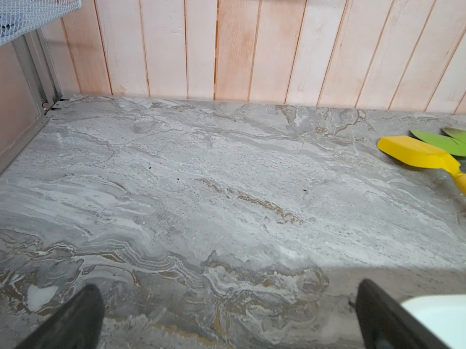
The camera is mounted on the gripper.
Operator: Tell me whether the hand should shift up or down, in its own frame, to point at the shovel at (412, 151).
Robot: Down
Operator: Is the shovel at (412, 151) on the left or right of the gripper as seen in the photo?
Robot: Right
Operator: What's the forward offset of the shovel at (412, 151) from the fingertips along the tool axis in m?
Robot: About 0.222 metres
